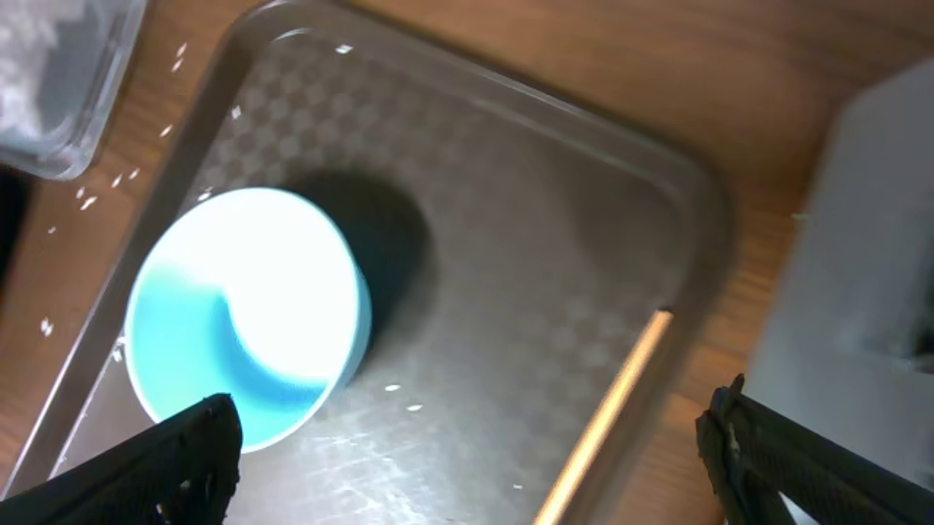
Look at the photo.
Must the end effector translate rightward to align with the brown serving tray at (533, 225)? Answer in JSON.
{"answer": true}

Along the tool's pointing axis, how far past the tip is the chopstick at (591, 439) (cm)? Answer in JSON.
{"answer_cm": 10}

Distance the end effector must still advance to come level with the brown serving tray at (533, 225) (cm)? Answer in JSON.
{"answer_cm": 16}

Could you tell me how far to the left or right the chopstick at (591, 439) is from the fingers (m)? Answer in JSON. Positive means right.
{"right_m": 0.06}

